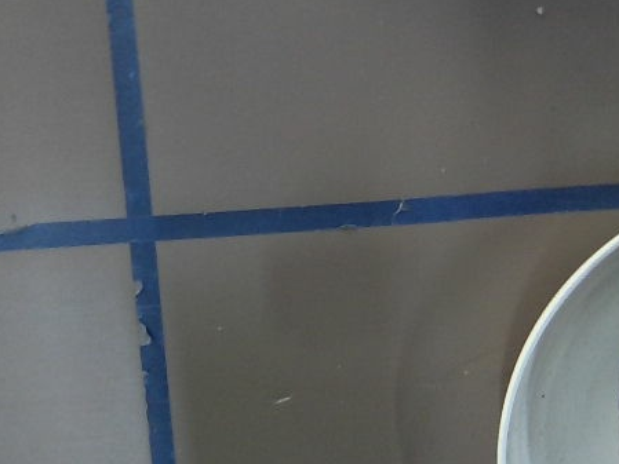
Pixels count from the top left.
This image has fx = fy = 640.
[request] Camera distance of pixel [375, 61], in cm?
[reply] It's roughly 21.4 cm from the lens.
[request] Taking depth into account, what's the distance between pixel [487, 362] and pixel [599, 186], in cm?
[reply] Around 7.4 cm.
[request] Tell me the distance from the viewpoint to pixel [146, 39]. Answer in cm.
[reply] About 20.8 cm.
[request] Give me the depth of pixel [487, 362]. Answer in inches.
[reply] Pixel [487, 362] sits about 9.1 in away.
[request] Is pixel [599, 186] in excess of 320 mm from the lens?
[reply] No.
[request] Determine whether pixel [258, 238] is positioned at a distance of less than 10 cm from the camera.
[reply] No.
